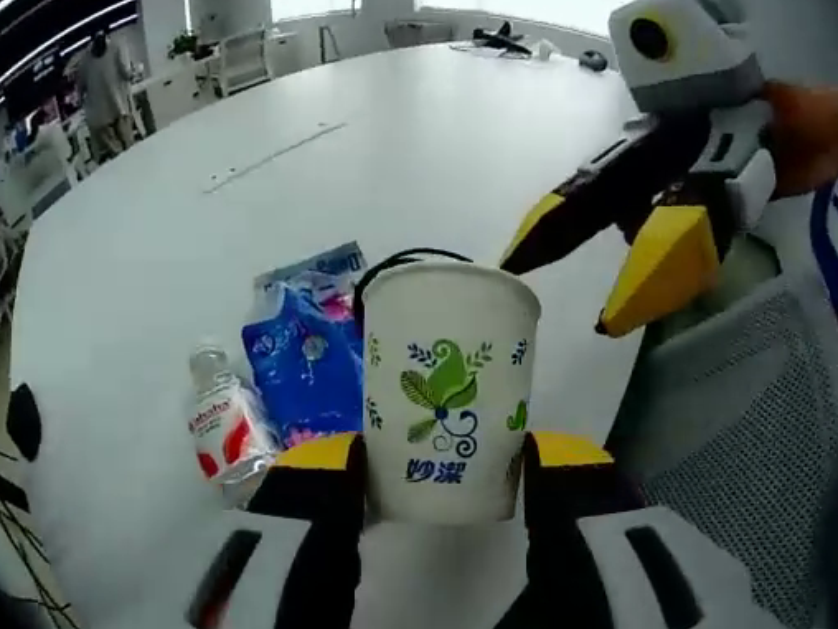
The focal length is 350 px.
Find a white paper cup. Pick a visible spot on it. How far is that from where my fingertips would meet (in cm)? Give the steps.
Where the fingertips would meet: at (438, 417), depth: about 12.4 cm
White paper cup: at (451, 327), depth: about 10.2 cm
Forward = object depth - fingertip depth = 10.2 - 12.4 = -2.2 cm
Right of the fingertips: about 0.4 cm
Down from the fingertips: about -3.8 cm
Total distance = sqrt(forward^2 + right^2 + down^2) = sqrt((-2.2)^2 + 0.4^2 + (-3.8)^2) = 4.4 cm
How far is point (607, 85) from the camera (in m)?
1.064
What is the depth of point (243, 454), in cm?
14.7
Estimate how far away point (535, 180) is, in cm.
45.5
